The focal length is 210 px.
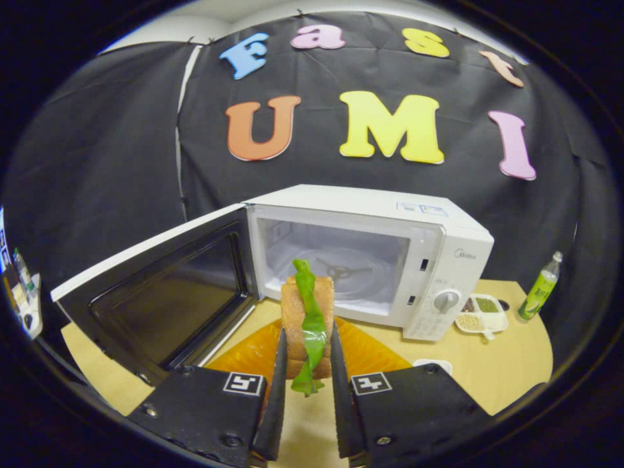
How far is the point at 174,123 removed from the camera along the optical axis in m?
0.576

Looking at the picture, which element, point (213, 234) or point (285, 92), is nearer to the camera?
point (213, 234)

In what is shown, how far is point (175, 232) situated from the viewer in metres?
0.241

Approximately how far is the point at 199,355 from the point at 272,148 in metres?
0.713

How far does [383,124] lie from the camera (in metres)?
0.568

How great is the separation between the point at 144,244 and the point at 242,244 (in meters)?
0.196

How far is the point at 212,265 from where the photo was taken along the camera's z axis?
12.22 inches

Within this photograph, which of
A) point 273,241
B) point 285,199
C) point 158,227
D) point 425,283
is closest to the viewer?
point 425,283

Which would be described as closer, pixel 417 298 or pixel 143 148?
pixel 417 298

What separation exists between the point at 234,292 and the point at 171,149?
0.699 meters

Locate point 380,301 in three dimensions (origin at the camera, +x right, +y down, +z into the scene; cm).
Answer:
(14.3, 15.8, 39.4)

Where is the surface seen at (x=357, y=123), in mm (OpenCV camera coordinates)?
(157, -417, 593)

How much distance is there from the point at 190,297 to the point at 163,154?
722mm

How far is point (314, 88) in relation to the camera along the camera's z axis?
0.569 metres

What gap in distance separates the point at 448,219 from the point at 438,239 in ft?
0.247

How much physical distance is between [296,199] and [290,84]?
1.821 ft

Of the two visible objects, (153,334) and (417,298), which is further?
(417,298)

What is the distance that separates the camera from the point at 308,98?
589mm

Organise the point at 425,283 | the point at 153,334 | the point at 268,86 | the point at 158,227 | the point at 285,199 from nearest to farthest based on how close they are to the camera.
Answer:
the point at 153,334, the point at 425,283, the point at 285,199, the point at 268,86, the point at 158,227

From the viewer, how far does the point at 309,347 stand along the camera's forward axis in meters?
0.107

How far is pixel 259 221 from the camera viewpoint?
40.7 centimetres

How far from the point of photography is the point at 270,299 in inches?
18.58

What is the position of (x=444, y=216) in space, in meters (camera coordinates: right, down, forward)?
(0.240, -0.037, 0.318)
